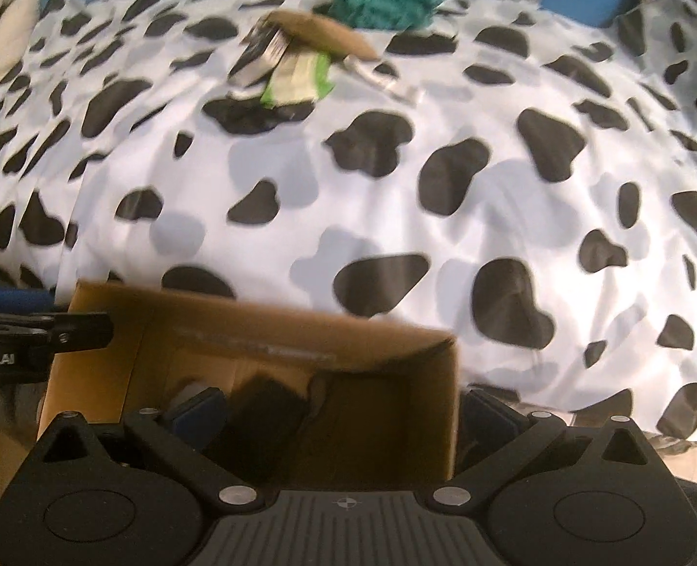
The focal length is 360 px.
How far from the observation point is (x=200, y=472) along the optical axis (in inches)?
2.37

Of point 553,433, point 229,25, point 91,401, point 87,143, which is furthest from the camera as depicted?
point 229,25

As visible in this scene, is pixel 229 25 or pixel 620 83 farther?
pixel 229 25

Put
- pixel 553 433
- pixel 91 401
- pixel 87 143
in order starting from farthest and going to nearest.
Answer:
pixel 87 143 → pixel 91 401 → pixel 553 433

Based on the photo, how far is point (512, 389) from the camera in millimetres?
259

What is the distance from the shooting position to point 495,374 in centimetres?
25.2

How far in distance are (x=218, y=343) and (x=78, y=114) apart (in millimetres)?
330

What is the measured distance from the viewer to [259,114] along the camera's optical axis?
0.284 meters

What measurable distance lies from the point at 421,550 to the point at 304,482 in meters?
0.288

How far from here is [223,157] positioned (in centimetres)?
25.7

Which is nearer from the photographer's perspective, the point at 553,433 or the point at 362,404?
the point at 553,433

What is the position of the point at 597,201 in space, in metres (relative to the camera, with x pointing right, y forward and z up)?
(0.200, 0.240, 0.069)

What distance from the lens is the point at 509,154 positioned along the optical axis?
25.7 centimetres

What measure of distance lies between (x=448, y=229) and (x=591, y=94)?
0.891 feet

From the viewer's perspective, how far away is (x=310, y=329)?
0.679 ft

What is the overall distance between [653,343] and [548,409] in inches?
4.26

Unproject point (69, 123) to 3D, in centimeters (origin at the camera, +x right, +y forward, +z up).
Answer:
(-32.2, 30.2, 19.3)

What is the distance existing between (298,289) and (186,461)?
18.5cm

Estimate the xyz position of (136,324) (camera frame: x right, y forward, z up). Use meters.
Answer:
(-0.179, 0.269, -0.033)

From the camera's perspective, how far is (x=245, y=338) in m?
0.244

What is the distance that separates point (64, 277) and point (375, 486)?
342mm

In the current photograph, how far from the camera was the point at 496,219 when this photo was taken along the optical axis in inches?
9.22
